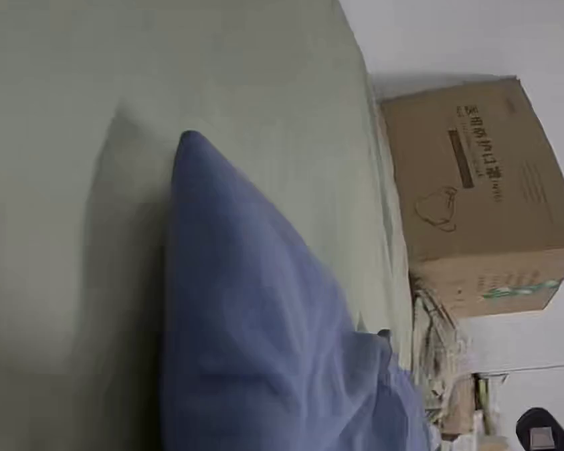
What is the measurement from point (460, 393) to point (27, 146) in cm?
209.9

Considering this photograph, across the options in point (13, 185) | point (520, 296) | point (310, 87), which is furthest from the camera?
point (520, 296)

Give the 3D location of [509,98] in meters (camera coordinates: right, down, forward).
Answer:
(0.715, -0.449, 1.071)

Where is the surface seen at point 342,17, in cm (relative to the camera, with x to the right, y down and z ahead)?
(14.7, -50.1, 83.5)

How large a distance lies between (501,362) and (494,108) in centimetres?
246.5

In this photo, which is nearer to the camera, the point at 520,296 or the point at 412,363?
the point at 412,363

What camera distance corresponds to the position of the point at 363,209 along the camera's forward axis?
40.2 centimetres

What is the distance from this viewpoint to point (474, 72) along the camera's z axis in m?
1.10

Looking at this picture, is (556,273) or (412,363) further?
(556,273)

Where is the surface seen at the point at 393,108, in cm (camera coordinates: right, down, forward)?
(36.4, -39.7, 121.5)

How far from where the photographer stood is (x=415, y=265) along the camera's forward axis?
953 millimetres

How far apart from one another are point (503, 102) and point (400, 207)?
0.52 m

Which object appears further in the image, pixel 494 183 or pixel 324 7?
pixel 494 183

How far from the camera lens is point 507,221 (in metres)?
0.90

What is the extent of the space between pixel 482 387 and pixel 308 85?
299.6cm

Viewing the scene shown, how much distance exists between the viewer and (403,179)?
107.3 centimetres

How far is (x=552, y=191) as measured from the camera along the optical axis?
2.897 ft

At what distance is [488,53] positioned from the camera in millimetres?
1029

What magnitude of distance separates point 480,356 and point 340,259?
3022mm

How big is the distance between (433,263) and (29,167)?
0.98 metres

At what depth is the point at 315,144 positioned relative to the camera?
27.0 cm

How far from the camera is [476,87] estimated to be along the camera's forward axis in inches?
44.57

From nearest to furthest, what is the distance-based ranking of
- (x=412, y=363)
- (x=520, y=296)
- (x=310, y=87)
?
(x=310, y=87) < (x=412, y=363) < (x=520, y=296)
